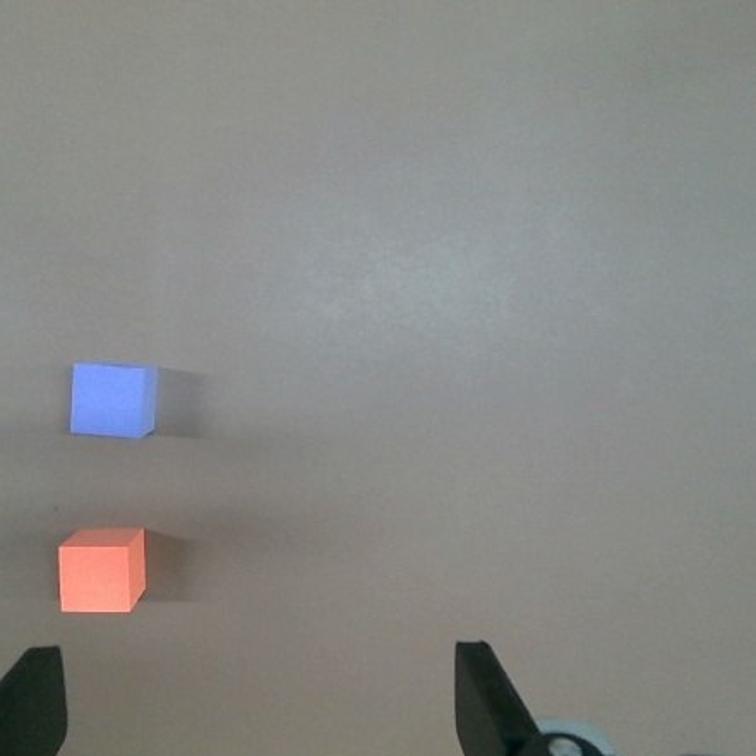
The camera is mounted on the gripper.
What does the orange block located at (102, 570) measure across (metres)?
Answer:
0.079m
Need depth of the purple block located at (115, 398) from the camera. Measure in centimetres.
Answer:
55.7cm
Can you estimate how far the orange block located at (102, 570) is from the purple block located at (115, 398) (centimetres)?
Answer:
15.4cm
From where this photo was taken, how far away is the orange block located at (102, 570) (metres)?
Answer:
0.583m
